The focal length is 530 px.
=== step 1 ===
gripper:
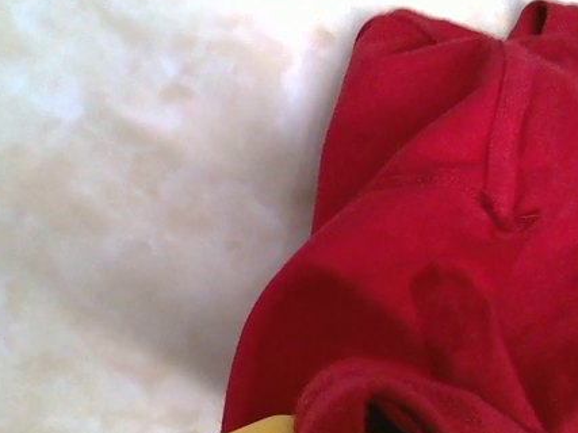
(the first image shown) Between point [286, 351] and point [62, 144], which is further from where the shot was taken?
Point [62, 144], it's more distant.
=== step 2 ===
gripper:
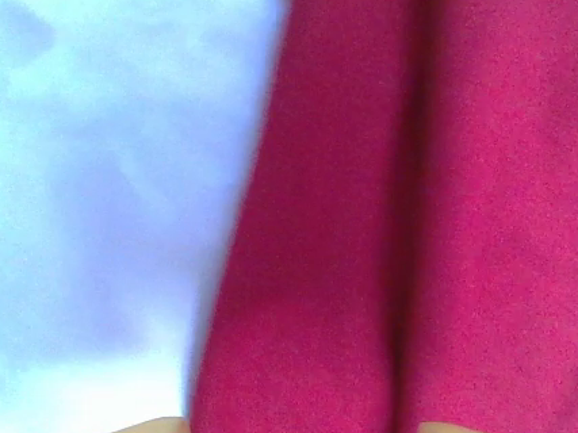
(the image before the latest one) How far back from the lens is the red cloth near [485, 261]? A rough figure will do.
I'd say 19 centimeters.
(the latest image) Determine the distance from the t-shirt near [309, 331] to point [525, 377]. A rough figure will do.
Estimated: 6 centimeters.
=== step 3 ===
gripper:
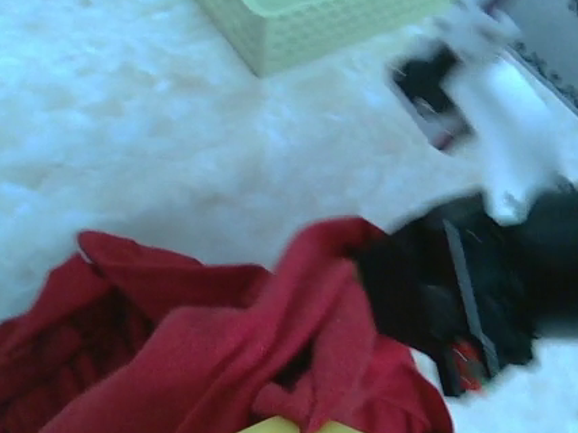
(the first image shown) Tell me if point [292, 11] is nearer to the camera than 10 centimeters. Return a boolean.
false
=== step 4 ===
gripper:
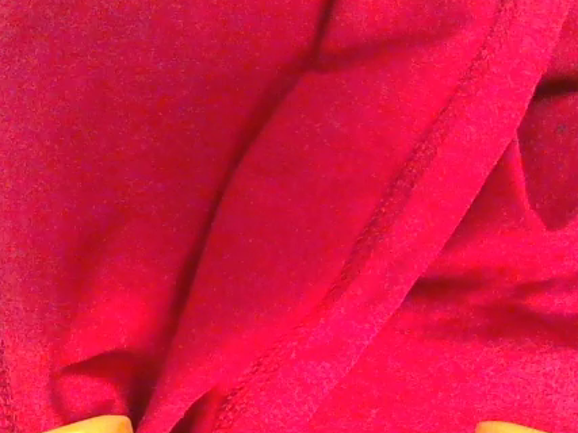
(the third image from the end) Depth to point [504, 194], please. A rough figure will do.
Roughly 13 centimeters from the viewpoint.
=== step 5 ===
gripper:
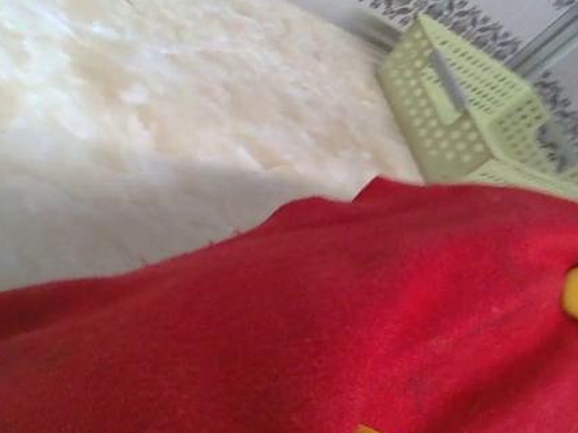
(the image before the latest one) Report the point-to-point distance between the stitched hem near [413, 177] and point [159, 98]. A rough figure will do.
Roughly 8 centimeters in a straight line.
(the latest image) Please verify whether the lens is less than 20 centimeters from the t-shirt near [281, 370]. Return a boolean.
true
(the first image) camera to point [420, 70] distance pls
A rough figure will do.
The depth is 22 centimeters.
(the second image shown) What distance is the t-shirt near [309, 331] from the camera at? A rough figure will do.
Maybe 12 centimeters.
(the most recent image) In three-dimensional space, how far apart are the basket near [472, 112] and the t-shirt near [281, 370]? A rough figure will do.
50 centimeters or so.
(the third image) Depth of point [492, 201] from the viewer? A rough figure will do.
That's 20 centimeters.
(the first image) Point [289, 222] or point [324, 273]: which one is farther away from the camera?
Probably point [289, 222].
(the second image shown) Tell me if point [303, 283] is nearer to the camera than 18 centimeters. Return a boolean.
true
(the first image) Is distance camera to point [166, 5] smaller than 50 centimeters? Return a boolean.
true
